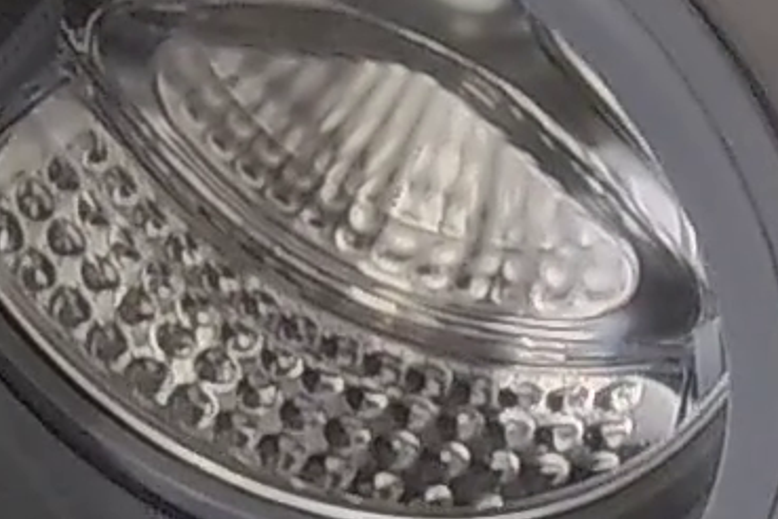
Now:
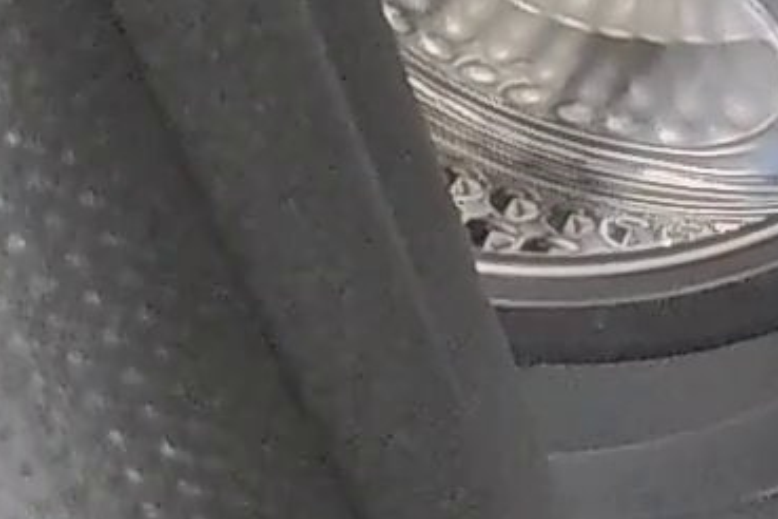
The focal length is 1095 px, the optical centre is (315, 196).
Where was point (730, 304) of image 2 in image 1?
out of view
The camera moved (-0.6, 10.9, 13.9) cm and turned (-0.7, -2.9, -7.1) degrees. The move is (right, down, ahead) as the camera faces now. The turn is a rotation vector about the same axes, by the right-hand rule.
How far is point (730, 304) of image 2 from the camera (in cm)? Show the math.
Same point in image 1: out of view, so can't triangulate
Estimated depth ~ 22.9 cm
